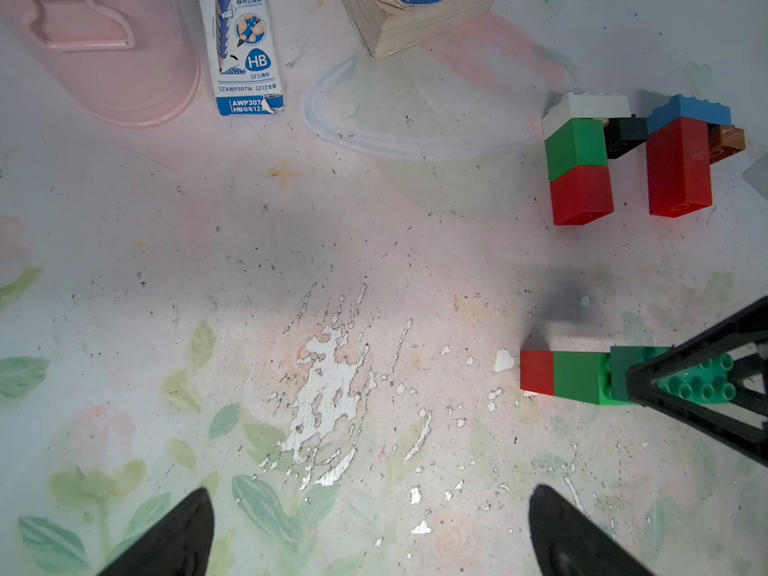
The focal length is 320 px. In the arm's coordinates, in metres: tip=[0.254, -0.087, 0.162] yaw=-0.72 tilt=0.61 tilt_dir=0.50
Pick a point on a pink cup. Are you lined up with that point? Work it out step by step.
Pink cup: pixel (117, 51)
Where the gripper would land if it went straight down: (323, 401)
Gap right in the picture ≈ -0.119 m
Gap up in the picture ≈ 0.190 m
Picture right, in the arm's axes = (cos(yaw), sin(yaw)) = (cos(-0.72), sin(-0.72)) = (0.752, -0.659)
Picture up, in the arm's axes = (-sin(yaw), cos(yaw)) = (0.659, 0.752)
Move = gap right * picture right + gap up * picture up = -0.119 * (0.752, -0.659) + 0.190 * (0.659, 0.752) = (0.036, 0.221) m
New position = tip + move = (0.254, -0.087) + (0.036, 0.221) = (0.290, 0.134) m
Distance to move = sqrt(0.036^2 + 0.221^2) = 0.224 m
Lined up (within 0.02 m)? 0.224 >= 0.02, so no
